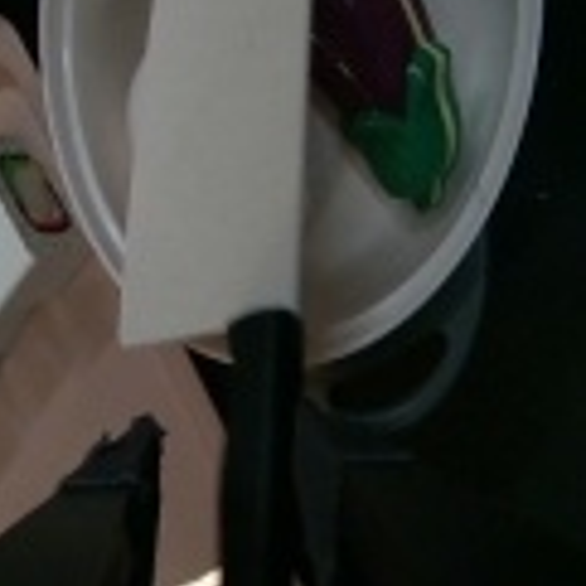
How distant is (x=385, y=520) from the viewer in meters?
0.099

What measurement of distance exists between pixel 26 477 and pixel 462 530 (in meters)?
0.201

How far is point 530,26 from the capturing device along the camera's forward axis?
0.159 m

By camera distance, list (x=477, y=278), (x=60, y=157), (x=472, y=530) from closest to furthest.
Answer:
(x=472, y=530), (x=60, y=157), (x=477, y=278)

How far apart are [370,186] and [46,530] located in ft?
0.433

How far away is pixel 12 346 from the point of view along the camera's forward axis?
25.3 centimetres

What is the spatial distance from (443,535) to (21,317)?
17.9cm

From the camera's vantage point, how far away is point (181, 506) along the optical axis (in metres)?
0.239

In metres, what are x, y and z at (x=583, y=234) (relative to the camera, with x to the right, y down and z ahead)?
(0.072, -0.011, 0.201)

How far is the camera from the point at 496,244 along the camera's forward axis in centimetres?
20.8

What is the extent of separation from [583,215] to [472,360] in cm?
3.9

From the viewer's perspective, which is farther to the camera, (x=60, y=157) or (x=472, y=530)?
(x=60, y=157)

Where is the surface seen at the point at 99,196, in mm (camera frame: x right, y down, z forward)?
(-48, -18, 185)

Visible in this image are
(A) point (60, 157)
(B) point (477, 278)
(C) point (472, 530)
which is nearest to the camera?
(C) point (472, 530)

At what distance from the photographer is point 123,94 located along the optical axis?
7.73 inches

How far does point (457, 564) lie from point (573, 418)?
12.8cm

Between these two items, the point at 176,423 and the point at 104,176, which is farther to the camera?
the point at 176,423

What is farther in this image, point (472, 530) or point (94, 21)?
point (94, 21)

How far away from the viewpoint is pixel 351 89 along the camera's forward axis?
189mm

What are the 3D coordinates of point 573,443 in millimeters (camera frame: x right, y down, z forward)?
(72, 29, 206)

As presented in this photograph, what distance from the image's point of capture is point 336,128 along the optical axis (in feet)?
0.693

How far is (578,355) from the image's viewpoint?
0.670 feet

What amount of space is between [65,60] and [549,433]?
0.467ft
